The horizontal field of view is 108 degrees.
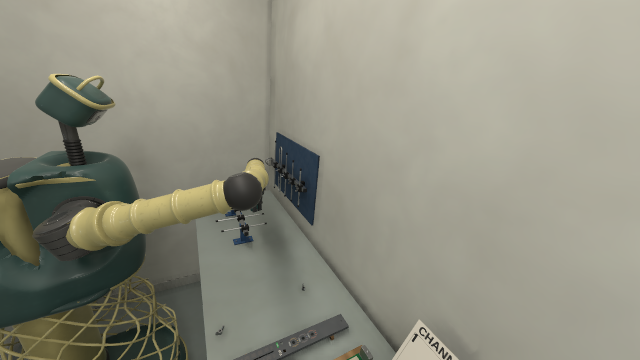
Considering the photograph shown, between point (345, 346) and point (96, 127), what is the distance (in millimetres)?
1746

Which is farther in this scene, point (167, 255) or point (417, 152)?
point (167, 255)

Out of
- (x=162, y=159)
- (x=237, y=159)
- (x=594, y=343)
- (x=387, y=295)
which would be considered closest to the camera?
(x=594, y=343)

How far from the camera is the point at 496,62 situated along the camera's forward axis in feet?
1.57

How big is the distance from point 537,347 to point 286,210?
1395 millimetres

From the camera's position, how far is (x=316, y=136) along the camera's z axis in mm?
1184

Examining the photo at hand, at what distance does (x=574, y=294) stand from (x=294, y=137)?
4.177 ft

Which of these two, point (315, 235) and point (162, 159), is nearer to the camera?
point (315, 235)

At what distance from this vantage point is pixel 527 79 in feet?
1.43

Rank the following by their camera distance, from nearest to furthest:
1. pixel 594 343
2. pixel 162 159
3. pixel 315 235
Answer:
pixel 594 343 → pixel 315 235 → pixel 162 159

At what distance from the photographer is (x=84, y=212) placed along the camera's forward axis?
26.52 inches

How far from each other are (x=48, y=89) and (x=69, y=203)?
34.1cm

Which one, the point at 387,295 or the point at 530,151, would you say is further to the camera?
the point at 387,295

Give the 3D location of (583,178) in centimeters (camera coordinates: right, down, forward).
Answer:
(43.2, -0.2, 38.5)

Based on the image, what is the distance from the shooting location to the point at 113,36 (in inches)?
50.36

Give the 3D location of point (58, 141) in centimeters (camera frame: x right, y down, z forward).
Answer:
(-147.2, -21.7, 132.1)

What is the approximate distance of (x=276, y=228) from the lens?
1.42 metres

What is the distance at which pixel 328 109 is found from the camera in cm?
106.0

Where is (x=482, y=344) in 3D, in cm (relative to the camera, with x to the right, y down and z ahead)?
(38.2, 38.7, 55.2)

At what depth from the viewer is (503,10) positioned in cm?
45.9

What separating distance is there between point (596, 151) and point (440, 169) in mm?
268

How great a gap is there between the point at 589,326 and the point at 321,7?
1.28 m

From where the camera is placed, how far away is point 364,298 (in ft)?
3.11
